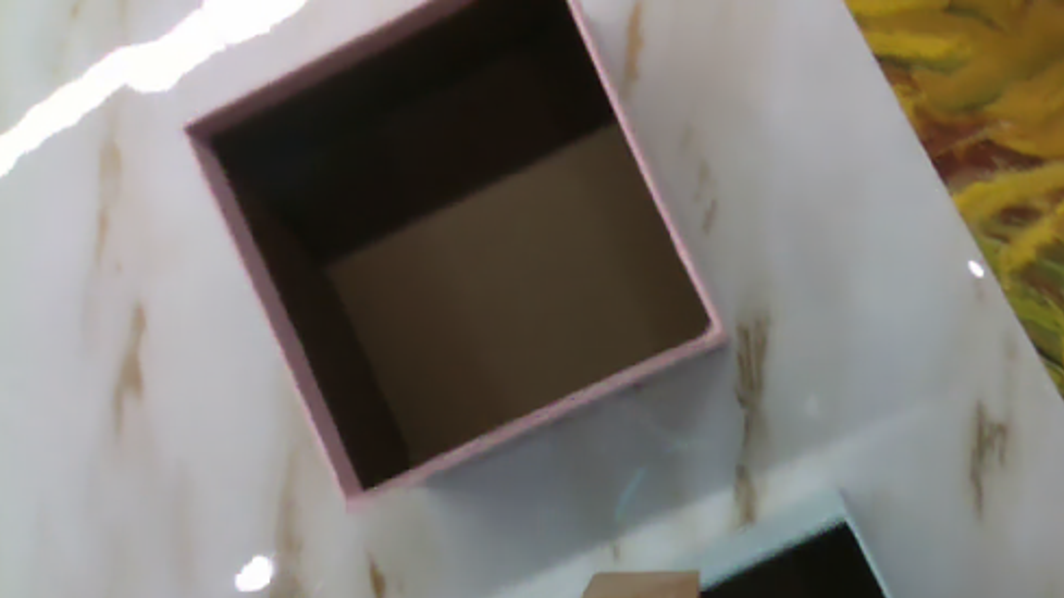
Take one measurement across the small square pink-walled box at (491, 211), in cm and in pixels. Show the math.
Actual span ≈ 15.4 cm
Edges: (268, 312), (637, 145)
Span in pixels = √((637 - 268)² + (312 - 145)²) = 405 px
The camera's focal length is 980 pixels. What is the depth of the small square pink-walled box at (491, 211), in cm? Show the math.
Distance from the camera = focal length × actual span / span in pixels = 980 × 15.4 / 405 = 37.3 cm
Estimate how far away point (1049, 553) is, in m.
0.380
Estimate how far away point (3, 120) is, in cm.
42.5
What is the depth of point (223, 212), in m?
0.343
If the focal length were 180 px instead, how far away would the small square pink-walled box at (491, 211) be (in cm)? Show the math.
Distance from the camera = focal length × actual span / span in pixels = 180 × 15.4 / 405 = 6.8 cm
